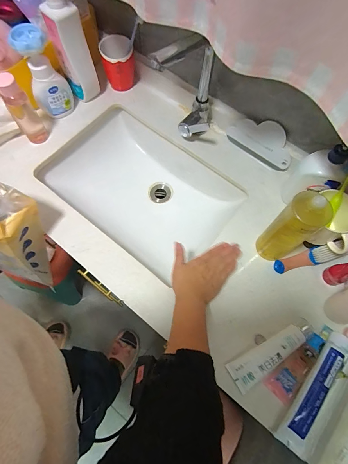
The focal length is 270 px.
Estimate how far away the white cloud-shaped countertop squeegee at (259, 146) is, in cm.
61.7
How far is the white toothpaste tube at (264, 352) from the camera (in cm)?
47.2
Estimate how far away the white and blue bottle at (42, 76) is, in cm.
60.5
